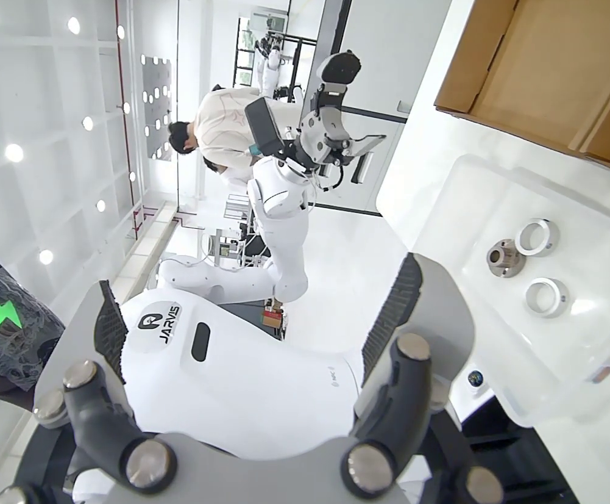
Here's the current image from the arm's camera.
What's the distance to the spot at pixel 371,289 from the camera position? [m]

The camera is 2.642 m from the spot at pixel 371,289.

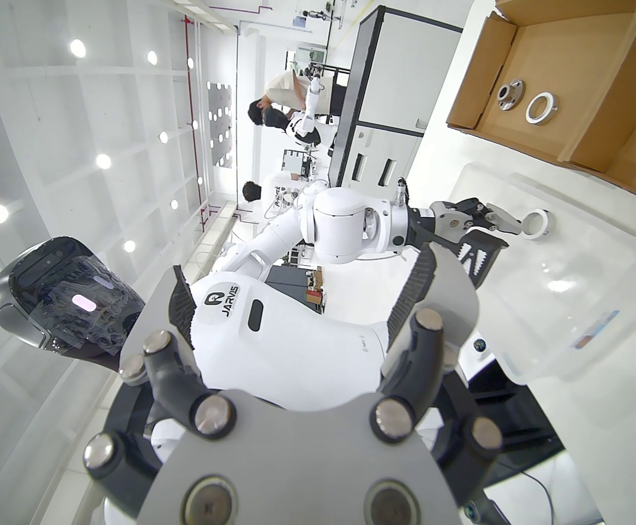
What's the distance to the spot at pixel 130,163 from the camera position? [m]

The camera is 4.032 m from the spot at pixel 130,163.

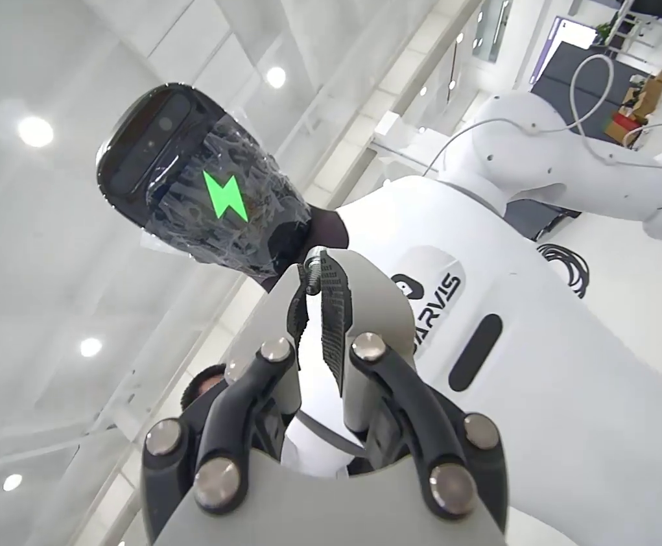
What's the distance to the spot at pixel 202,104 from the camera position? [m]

The camera is 0.295 m from the spot at pixel 202,104.

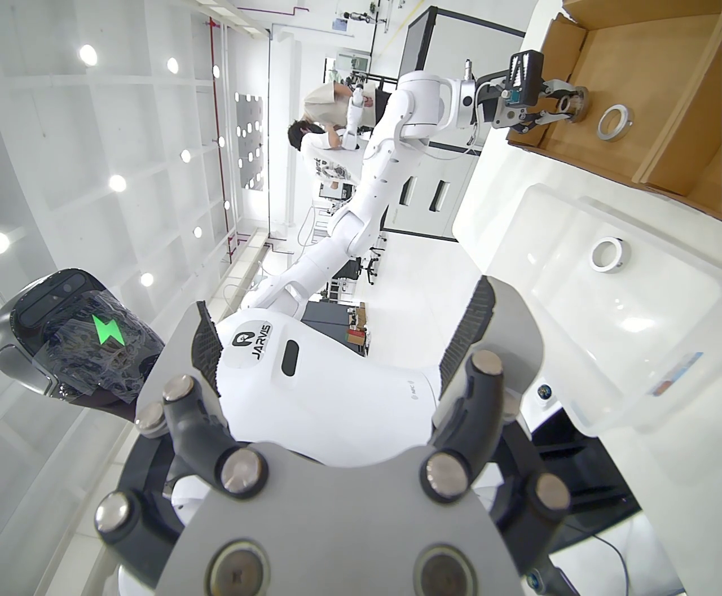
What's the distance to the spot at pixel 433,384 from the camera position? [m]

The camera is 0.496 m from the spot at pixel 433,384.

